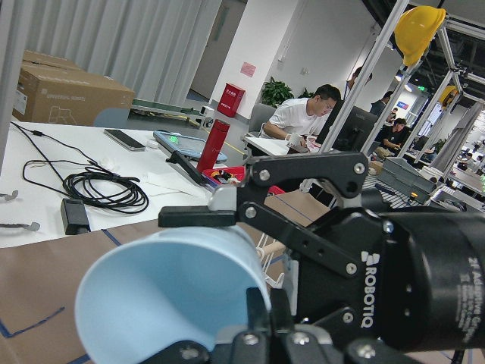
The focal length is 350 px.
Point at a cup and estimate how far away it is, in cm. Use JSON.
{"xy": [172, 286], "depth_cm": 20.1}
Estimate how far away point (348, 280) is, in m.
0.180
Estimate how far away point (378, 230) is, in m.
0.181
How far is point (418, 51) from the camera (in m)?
1.651
